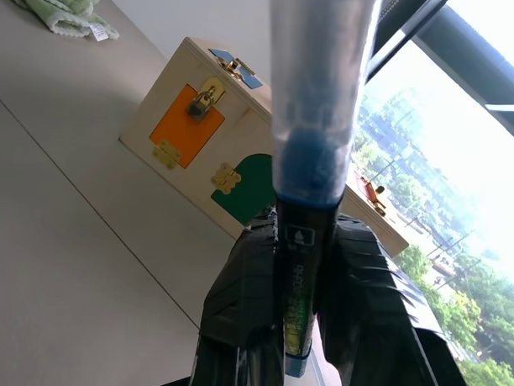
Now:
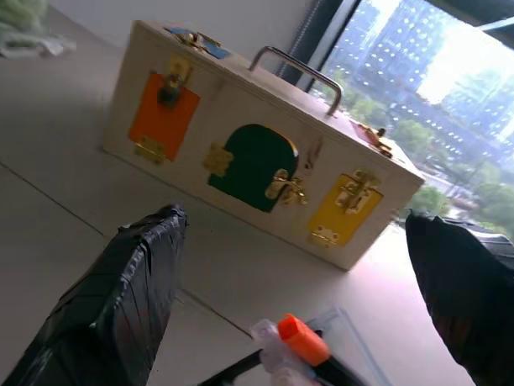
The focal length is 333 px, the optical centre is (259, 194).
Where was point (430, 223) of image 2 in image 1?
on the gripper
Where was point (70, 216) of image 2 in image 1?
[81, 199]
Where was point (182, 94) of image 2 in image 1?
[210, 112]
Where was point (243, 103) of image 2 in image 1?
[262, 133]
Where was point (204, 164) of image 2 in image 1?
[212, 179]
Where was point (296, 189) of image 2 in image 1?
hidden
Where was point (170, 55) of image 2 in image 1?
[208, 75]
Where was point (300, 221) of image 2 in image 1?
hidden
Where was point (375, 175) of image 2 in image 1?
hidden
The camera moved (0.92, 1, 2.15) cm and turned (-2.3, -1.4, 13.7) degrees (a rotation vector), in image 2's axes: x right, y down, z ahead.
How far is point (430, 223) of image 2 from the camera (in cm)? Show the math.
Match in image 1: it moves with the camera, so can't triangulate
Depth ≈ 8.5 cm
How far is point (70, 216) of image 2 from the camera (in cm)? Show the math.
Match in image 1: (81, 199)
Lens distortion: small
Without the rotation = (81, 199) rotated by (2.3, 1.4, -13.7) degrees = (96, 226)
Disparity in x = 96 − 70 = 26 px
Pixels from centre = 96 − 259 = -163 px
Depth = (focal length × move right − pixels from centre × move ahead) / disparity = (333 × 0.92 − (-163) × 2.15) / 26 = (306.36 − (-350.45)) / 26 = 656.81 / 26 = 25.3 cm
